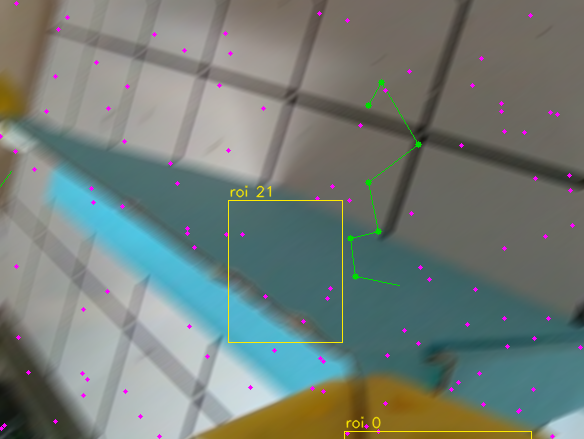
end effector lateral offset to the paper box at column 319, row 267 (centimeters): left 1.1
